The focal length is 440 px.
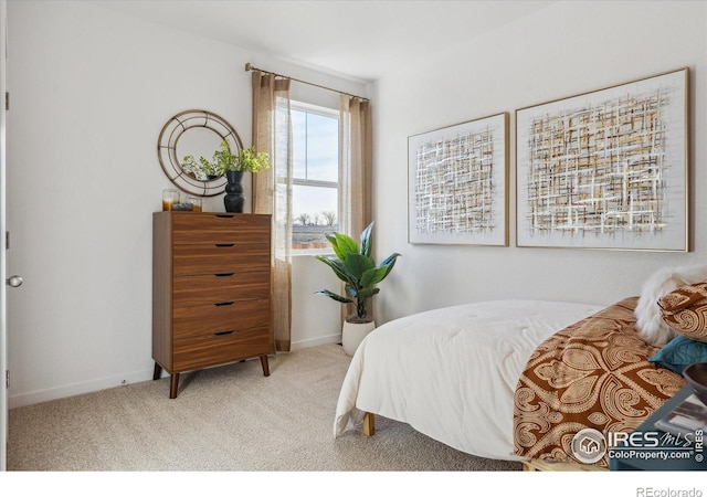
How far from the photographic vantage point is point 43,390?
272cm

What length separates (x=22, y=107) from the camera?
2.63m

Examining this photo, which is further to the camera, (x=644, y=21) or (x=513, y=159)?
(x=513, y=159)

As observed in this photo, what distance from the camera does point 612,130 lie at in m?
2.60

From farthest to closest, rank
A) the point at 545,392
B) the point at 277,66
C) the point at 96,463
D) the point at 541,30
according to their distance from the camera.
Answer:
1. the point at 277,66
2. the point at 541,30
3. the point at 96,463
4. the point at 545,392

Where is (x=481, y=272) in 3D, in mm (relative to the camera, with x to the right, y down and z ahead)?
(972, 181, 3367)

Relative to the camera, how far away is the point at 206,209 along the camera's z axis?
11.1 feet

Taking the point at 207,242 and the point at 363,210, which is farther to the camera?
the point at 363,210

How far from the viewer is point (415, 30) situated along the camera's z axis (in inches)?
128

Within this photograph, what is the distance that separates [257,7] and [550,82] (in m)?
2.00

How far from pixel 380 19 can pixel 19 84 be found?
7.56 ft

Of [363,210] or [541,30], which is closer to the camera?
[541,30]

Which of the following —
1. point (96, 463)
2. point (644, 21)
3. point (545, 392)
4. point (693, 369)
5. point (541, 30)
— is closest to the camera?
point (693, 369)

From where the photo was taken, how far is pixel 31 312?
267cm

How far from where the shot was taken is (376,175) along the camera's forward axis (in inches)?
169

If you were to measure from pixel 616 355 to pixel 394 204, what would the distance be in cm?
282

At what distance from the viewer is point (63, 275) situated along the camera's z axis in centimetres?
279

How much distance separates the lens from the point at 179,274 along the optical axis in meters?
2.76

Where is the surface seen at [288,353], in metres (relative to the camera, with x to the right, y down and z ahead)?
(-0.55, 0.89, 3.74)

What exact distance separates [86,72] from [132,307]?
1569 mm

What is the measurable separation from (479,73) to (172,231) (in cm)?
249

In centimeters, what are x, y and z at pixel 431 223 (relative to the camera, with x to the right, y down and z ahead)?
(65, -21, 371)

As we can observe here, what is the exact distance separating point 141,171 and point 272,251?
3.75ft
